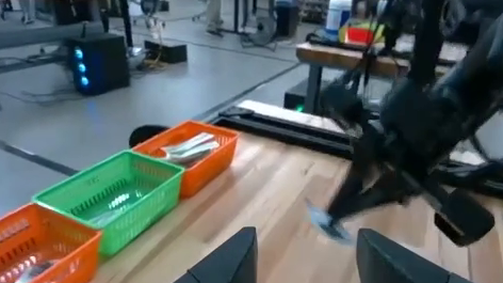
Report the distance the orange basket at pixel (34, 236) lies ahead of the fingertips along the gripper's heading. Report lengths in meters. Round it. Return JSON. Answer: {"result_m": 0.25}
So is the orange basket at pixel (34, 236) left of the fingers, or right of them? Return JSON. Answer: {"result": "left"}
